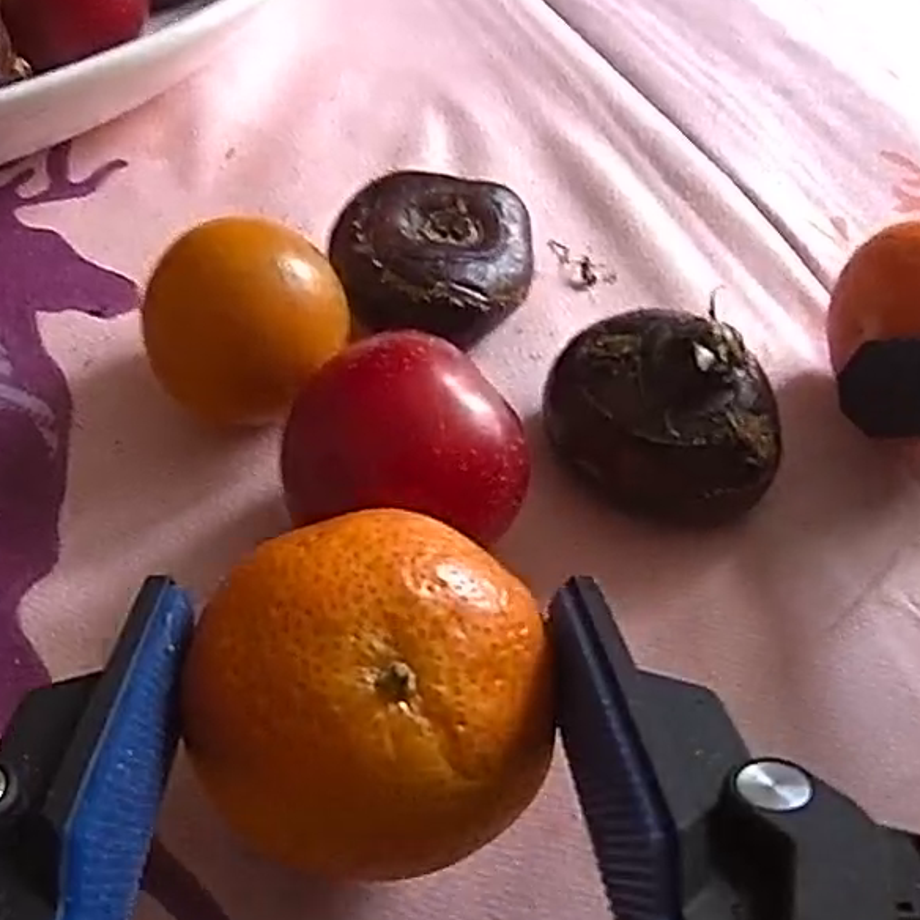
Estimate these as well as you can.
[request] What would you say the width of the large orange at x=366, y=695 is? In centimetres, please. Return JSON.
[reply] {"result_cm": 4.2}
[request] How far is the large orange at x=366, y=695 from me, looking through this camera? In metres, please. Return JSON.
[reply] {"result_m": 0.098}
